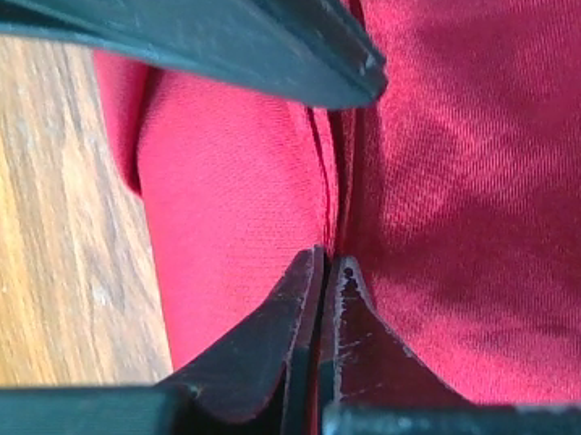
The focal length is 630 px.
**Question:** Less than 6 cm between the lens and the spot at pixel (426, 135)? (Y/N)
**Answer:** N

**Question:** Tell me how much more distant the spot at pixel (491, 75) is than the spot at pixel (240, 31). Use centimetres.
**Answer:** 4.8 cm

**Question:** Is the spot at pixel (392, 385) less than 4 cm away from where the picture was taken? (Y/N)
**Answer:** N

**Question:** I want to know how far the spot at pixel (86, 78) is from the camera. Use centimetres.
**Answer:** 19.9 cm

